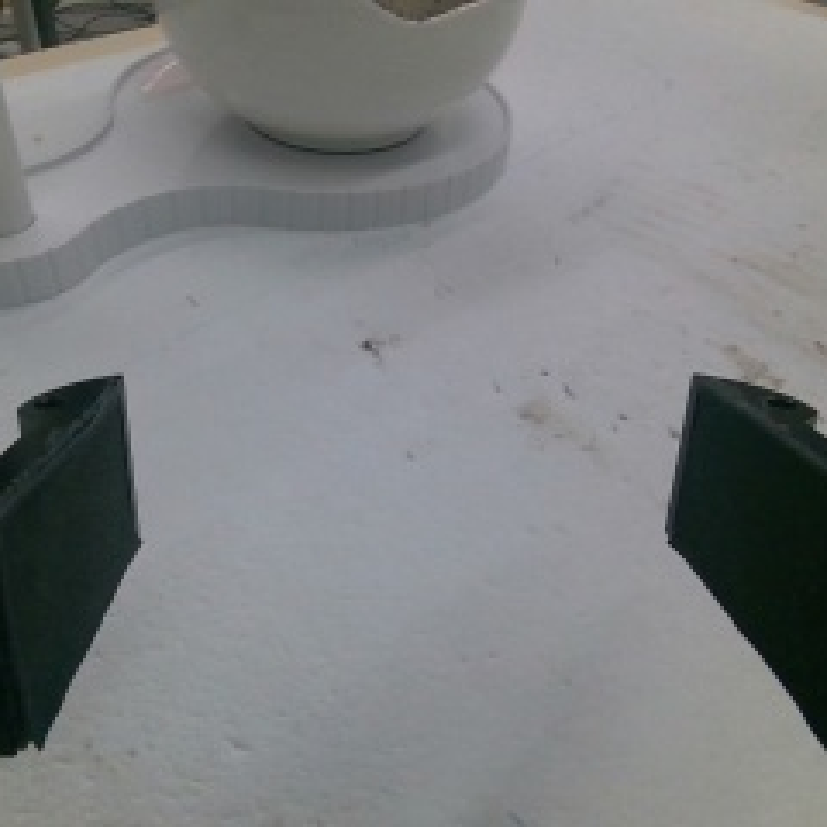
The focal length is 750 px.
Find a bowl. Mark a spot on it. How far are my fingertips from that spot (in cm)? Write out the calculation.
Where the fingertips would meet: at (401, 463), depth ≈ 11.4 cm
Bowl: at (339, 74), depth ≈ 23.9 cm
Forward = object depth - fingertip depth = 23.9 - 11.4 = 12.5 cm
Right of the fingertips ≈ -0.9 cm
Down from the fingertips ≈ -11.7 cm
Total distance = sqrt(forward^2 + right^2 + down^2) = sqrt(12.5^2 + (-0.9)^2 + (-11.7)^2) = 17.1 cm
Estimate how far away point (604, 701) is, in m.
0.15
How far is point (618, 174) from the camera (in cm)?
32.0
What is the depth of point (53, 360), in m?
0.21
